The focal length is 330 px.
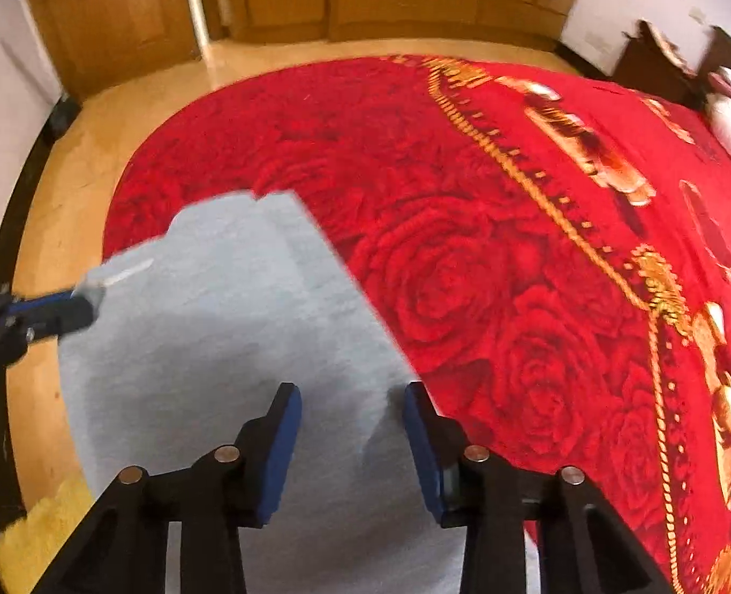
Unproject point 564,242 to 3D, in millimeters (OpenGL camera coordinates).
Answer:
(121, 34, -173)

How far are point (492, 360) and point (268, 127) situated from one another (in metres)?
0.203

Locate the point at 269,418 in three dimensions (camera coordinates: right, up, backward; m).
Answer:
(-0.029, -0.037, -0.093)

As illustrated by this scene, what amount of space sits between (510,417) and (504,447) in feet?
0.044

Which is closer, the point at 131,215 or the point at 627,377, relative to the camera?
the point at 627,377

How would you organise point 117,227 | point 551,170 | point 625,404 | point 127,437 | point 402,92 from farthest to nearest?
point 402,92, point 551,170, point 117,227, point 625,404, point 127,437

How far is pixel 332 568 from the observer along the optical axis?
9.2 centimetres

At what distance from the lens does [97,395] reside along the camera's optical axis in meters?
0.113

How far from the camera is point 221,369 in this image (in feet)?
0.411

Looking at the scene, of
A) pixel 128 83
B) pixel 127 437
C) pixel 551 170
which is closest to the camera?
pixel 127 437

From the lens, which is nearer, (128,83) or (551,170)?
(551,170)

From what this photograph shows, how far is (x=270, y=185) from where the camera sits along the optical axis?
174mm

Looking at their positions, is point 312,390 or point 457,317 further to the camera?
point 457,317

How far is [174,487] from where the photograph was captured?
0.209ft

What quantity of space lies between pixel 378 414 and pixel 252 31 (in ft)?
5.624

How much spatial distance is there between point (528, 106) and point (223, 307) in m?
0.309

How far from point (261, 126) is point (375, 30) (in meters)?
1.506

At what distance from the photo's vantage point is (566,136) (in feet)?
0.754

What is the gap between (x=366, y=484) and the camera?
108 mm

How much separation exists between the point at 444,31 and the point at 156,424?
190.4 centimetres

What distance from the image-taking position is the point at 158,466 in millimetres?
104

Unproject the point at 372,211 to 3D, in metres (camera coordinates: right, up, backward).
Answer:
(0.004, 0.044, -0.167)

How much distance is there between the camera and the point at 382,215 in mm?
167
